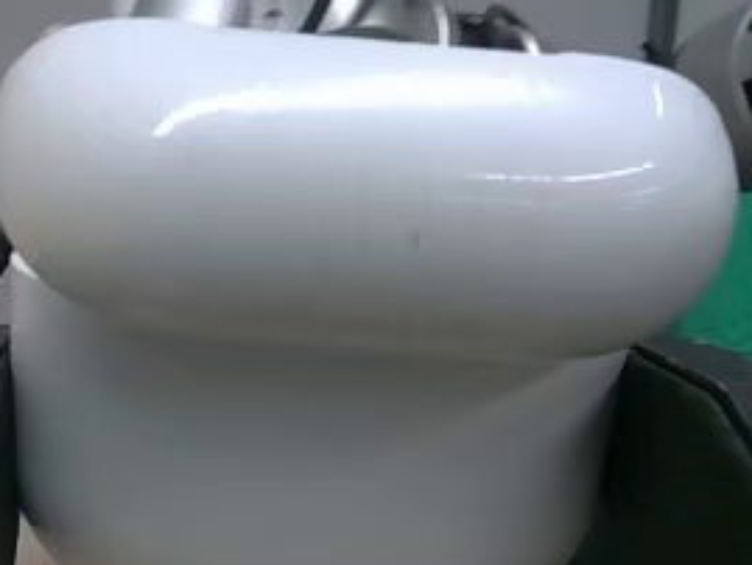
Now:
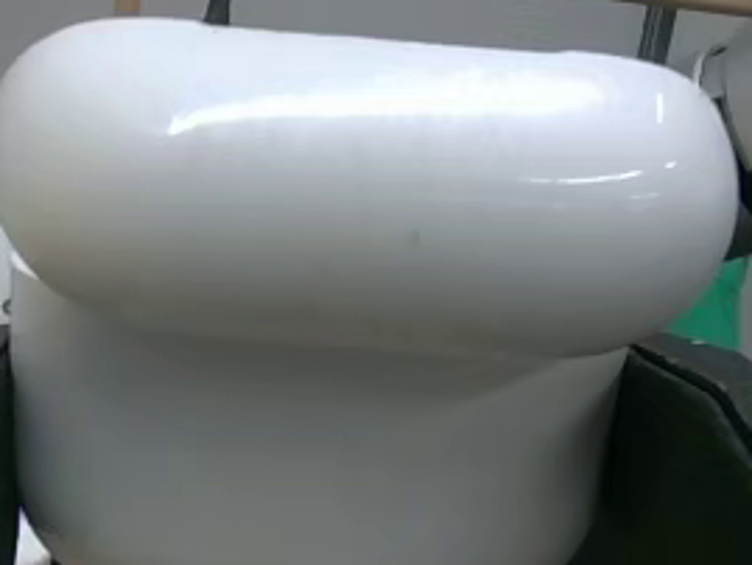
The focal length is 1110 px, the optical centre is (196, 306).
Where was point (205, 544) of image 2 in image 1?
moved
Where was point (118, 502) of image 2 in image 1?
moved
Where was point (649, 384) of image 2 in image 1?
on the gripper
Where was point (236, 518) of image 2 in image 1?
moved
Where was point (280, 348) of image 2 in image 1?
moved
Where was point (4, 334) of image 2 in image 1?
on the gripper
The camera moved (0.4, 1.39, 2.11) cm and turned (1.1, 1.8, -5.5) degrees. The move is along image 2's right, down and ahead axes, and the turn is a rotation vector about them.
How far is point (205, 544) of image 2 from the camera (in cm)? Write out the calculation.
Match in image 1: it moved, so can't triangulate
Depth by eye ≈ 9.3 cm
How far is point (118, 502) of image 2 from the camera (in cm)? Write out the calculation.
Match in image 1: it moved, so can't triangulate
Depth by eye ≈ 9.2 cm
